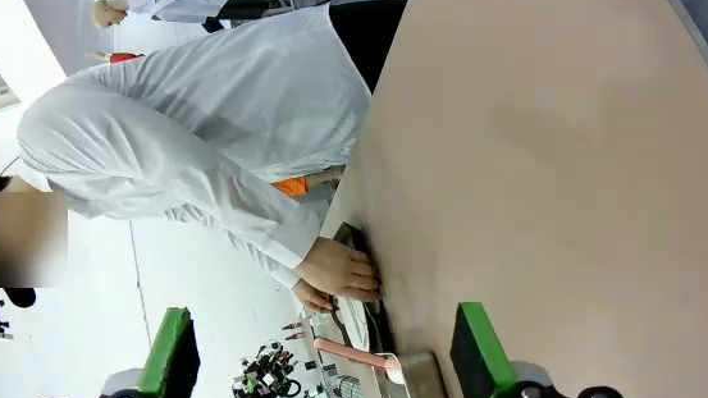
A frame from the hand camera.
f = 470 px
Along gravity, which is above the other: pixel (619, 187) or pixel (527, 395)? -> Pixel (527, 395).
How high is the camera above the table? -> About 0.220 meters.
